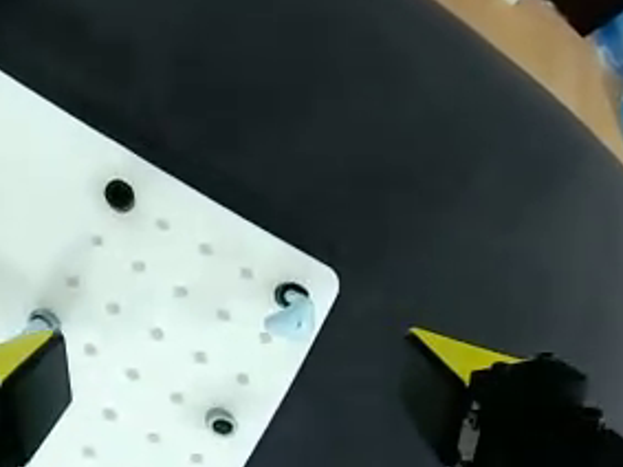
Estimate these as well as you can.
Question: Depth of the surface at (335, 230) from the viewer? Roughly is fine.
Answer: around 21 centimeters

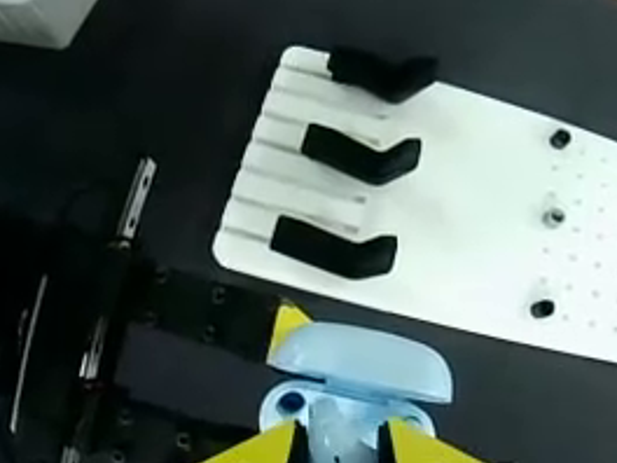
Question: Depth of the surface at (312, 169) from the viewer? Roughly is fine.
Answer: around 30 centimeters

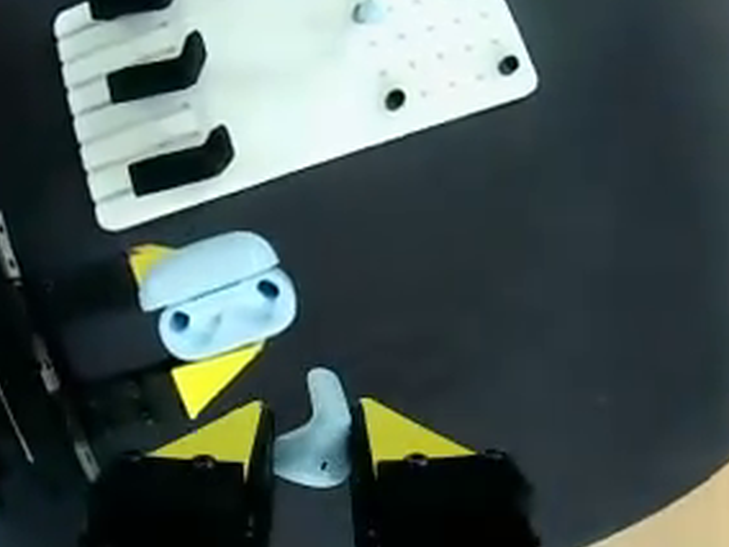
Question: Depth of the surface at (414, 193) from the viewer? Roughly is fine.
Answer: around 33 centimeters

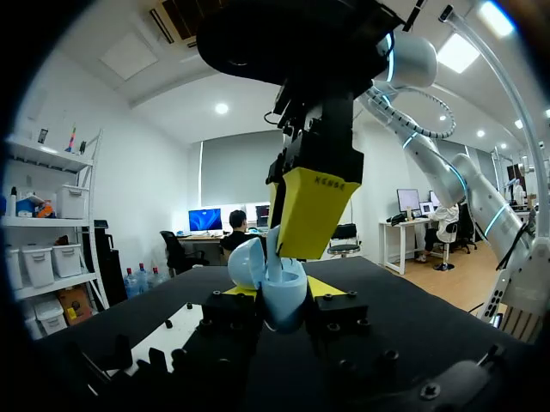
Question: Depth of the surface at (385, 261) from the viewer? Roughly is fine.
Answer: around 239 centimeters

